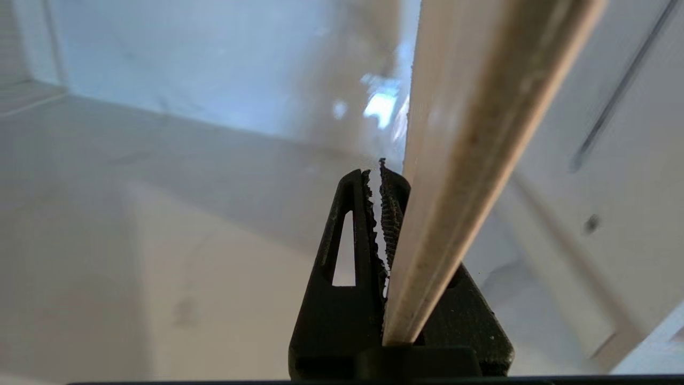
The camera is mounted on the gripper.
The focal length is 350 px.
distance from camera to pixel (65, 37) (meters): 0.498
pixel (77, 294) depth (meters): 0.264
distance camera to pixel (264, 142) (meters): 0.512
